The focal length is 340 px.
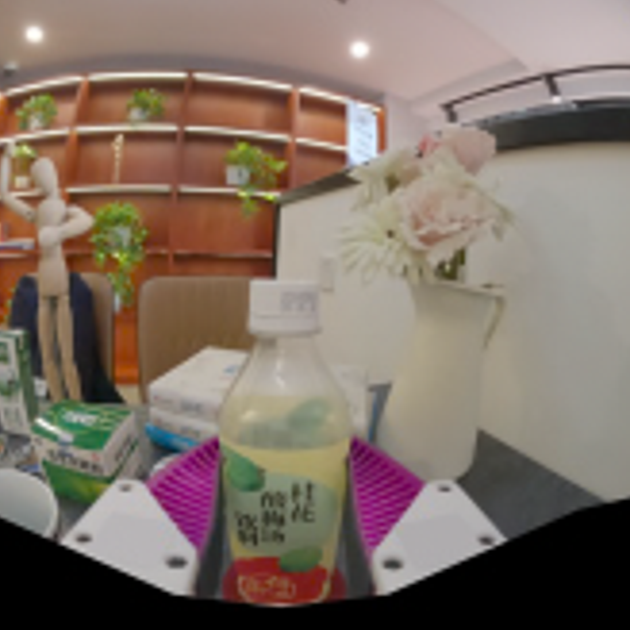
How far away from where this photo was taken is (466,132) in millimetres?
306

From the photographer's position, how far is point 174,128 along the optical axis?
184.9cm

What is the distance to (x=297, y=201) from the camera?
1099 millimetres

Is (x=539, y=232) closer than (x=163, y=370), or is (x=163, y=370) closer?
(x=539, y=232)

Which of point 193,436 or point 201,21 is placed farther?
point 201,21

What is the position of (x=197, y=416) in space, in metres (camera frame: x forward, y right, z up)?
(0.321, -0.119, -0.107)

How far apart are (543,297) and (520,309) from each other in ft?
0.130

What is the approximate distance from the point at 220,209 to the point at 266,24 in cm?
134.5

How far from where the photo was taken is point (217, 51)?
1.729 m

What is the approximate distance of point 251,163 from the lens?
2.058 metres

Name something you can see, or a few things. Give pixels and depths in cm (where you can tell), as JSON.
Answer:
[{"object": "grey table", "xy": [512, 478], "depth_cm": 31.0}, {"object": "white partition", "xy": [601, 297]}, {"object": "white vase", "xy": [436, 386], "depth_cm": 30.2}, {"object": "clear plastic bottle", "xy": [282, 451]}, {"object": "wooden shelf wall", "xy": [159, 182], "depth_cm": 198.8}]

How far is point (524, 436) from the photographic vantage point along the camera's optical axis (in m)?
0.360

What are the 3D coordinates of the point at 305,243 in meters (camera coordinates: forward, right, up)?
(1.042, -0.028, 0.223)

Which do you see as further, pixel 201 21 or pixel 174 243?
pixel 174 243

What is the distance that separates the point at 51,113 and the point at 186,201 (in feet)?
4.275

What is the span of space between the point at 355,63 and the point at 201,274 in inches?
76.89

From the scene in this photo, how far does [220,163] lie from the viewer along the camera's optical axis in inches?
84.09

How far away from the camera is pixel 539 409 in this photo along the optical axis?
34.2cm
